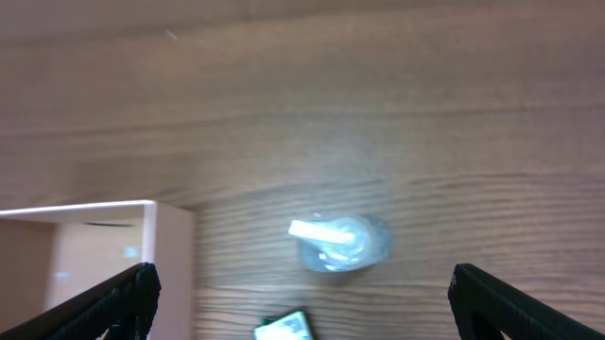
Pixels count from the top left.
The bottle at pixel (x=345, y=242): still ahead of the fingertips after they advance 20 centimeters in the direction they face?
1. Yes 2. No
2
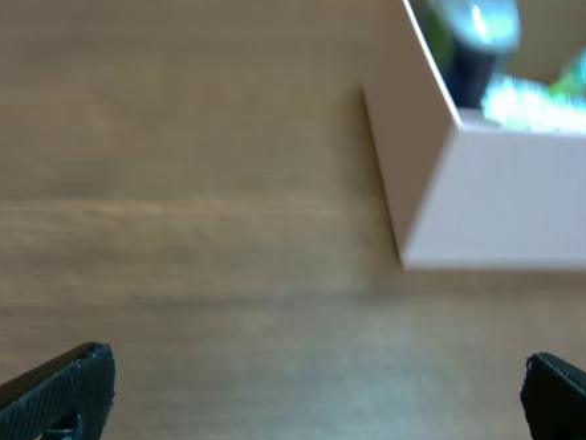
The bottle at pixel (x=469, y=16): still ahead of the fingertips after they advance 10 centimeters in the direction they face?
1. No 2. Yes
2
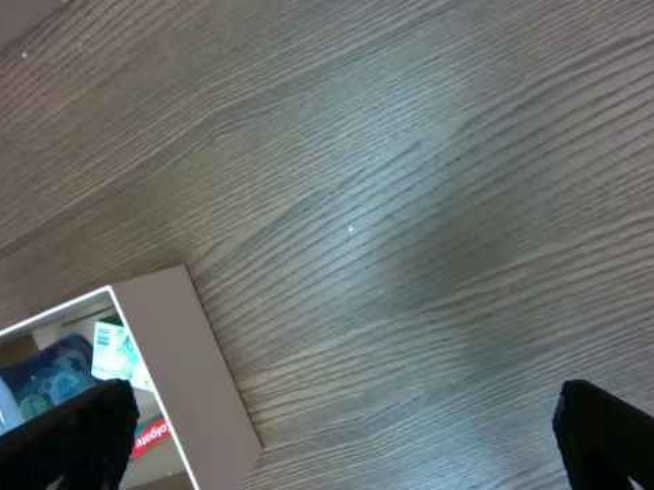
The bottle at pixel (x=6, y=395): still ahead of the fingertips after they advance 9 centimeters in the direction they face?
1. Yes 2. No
1
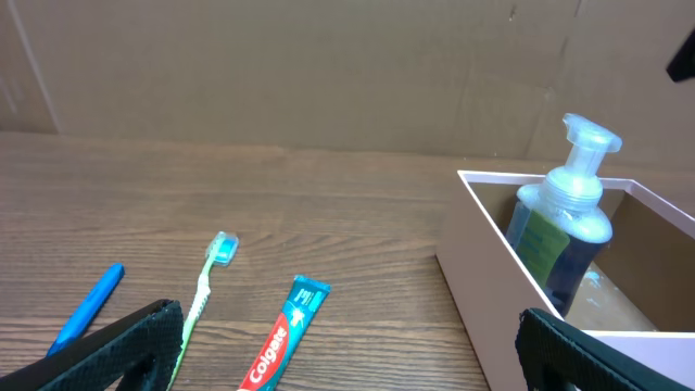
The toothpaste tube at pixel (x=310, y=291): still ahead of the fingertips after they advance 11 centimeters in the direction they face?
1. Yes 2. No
1
